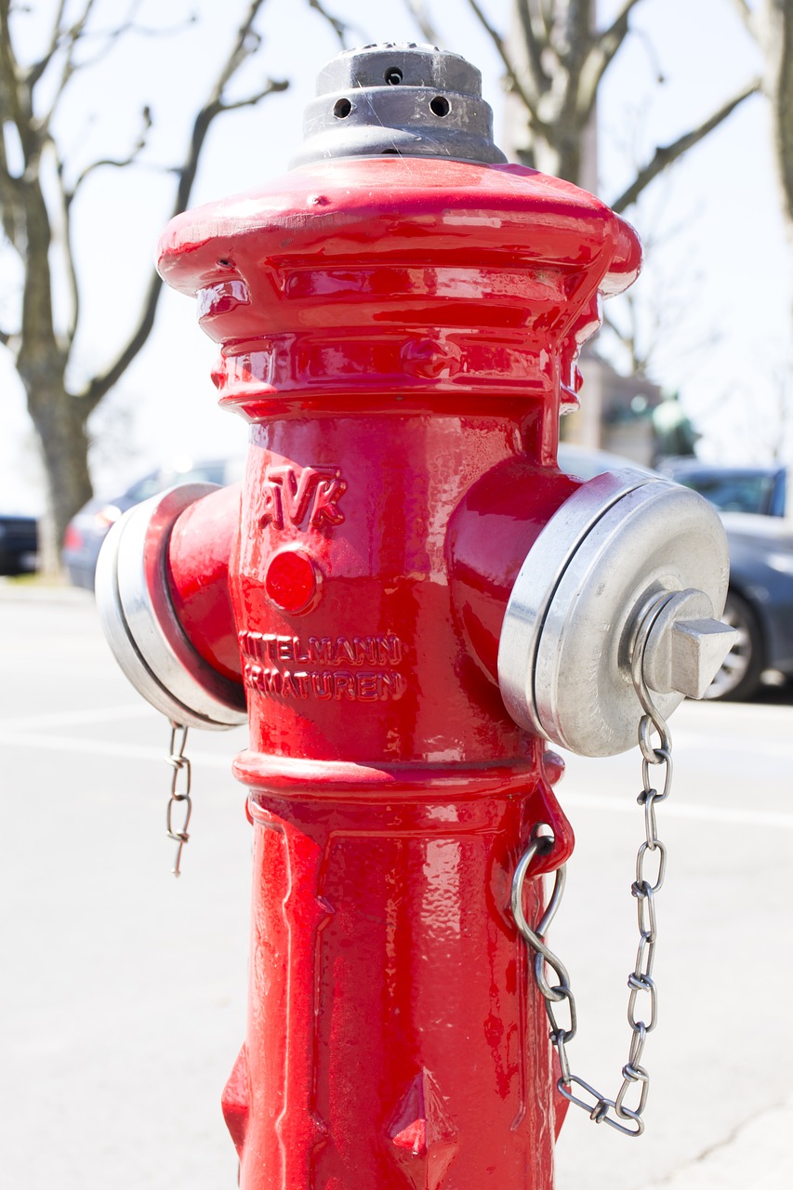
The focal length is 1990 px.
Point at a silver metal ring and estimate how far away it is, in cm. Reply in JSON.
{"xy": [156, 619], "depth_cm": 99.3}
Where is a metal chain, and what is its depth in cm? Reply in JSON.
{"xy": [647, 932], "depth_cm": 91.4}
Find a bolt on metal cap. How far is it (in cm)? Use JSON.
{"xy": [398, 106], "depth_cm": 92.6}
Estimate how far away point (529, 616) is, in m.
0.854
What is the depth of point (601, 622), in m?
0.851
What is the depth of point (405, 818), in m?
0.885
